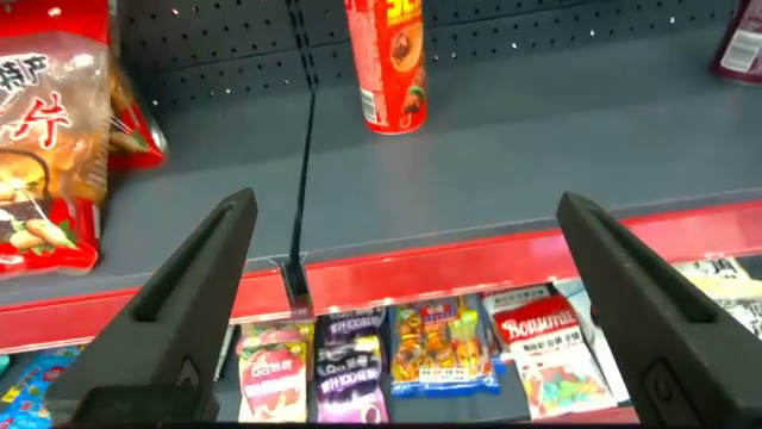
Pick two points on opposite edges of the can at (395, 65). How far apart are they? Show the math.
Real size ≈ 6.4 cm
Endpoints: (356, 68), (423, 64)
Apparent size = √((423 − 356)² + (68 − 64)²) = 67 px
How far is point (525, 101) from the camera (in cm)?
40.7
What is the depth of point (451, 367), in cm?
59.5
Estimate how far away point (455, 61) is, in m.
0.490
